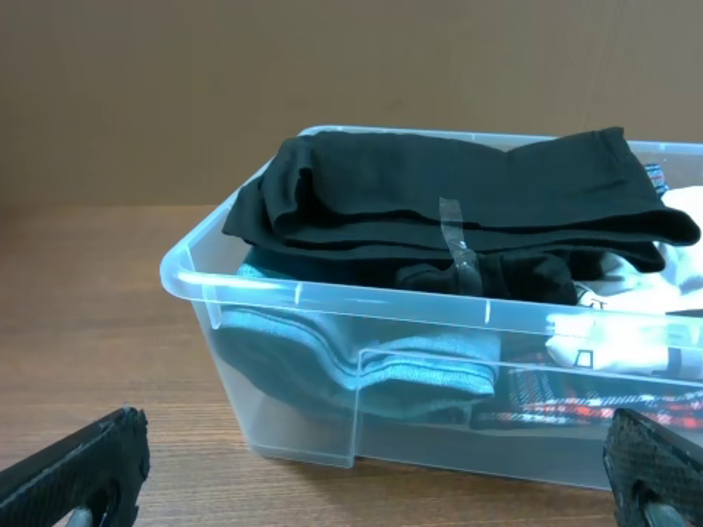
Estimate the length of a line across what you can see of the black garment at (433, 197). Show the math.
Physical span ≈ 23.7 cm
Edges: (239, 196), (660, 200)
Span in pixels = √((660 − 239)² + (200 − 196)²) = 421 px
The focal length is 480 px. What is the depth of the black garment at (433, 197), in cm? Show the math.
Depth = focal length × physical span / span in pixels = 480 × 23.7 / 421 = 27.0 cm
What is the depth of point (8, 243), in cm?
51.9
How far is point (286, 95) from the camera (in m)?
0.54
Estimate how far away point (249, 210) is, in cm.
25.5
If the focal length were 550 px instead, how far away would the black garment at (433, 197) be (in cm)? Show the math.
Depth = focal length × physical span / span in pixels = 550 × 23.7 / 421 = 31.0 cm
